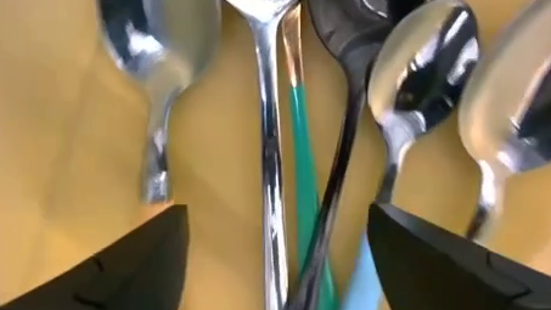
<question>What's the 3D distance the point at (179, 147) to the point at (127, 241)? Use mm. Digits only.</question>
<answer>65</answer>
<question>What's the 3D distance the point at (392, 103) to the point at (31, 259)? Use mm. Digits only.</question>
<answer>151</answer>
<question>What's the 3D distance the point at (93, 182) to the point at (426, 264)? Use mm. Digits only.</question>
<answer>119</answer>
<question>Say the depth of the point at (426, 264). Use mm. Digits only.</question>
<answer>87</answer>
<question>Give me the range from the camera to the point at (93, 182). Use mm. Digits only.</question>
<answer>147</answer>
